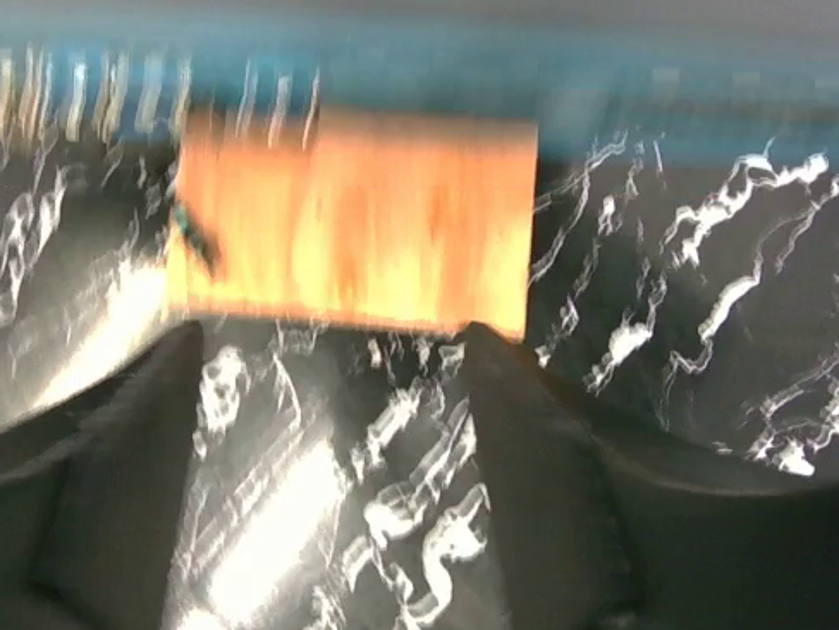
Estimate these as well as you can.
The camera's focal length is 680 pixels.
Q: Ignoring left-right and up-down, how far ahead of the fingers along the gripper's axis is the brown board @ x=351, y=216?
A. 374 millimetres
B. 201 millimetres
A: B. 201 millimetres
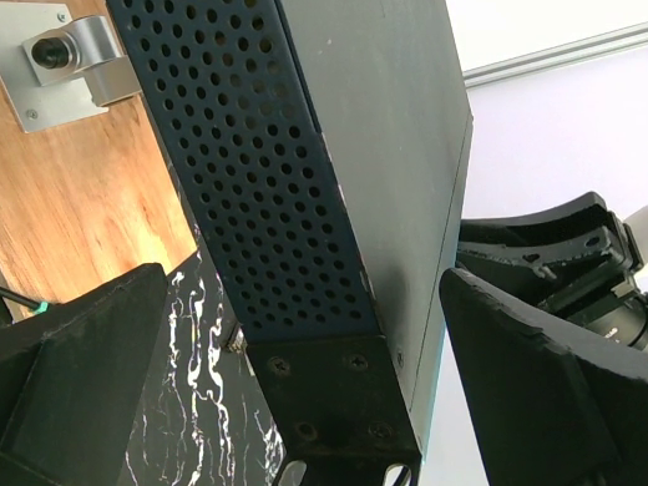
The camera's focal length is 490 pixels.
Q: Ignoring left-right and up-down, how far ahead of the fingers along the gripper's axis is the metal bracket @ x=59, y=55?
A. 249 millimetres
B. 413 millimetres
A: A. 249 millimetres
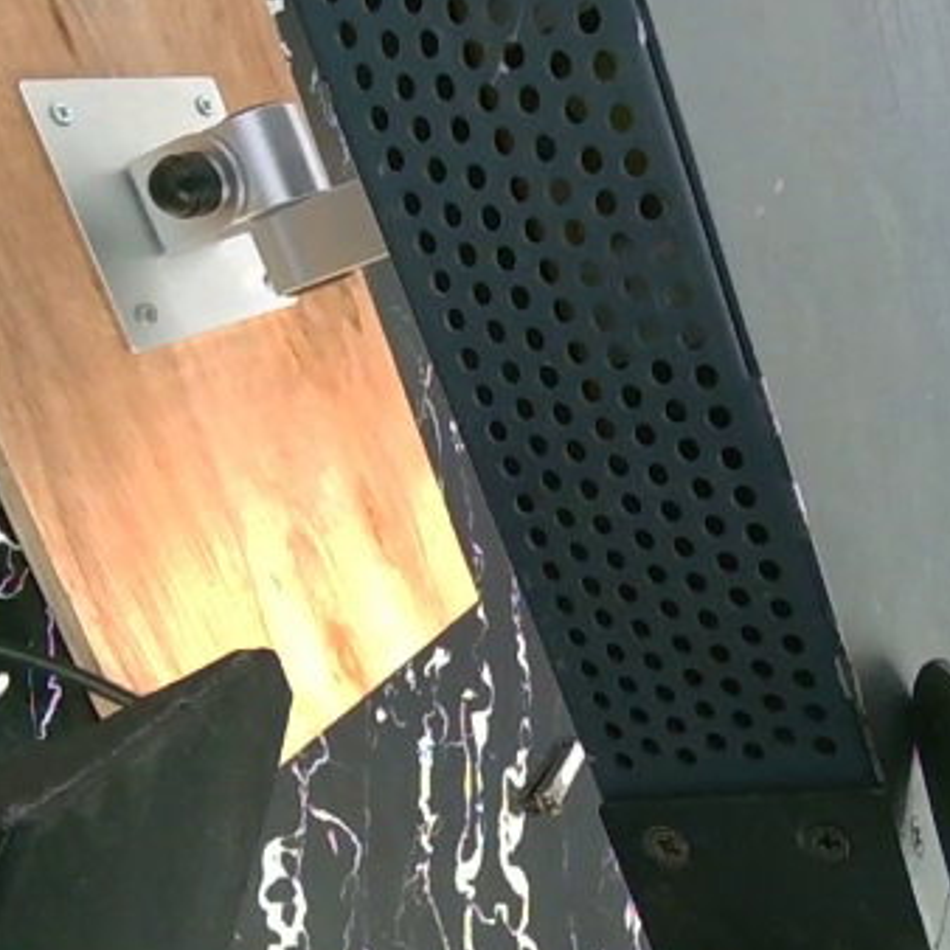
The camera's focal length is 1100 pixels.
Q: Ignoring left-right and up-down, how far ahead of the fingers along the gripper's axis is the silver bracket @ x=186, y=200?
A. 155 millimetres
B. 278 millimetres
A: B. 278 millimetres
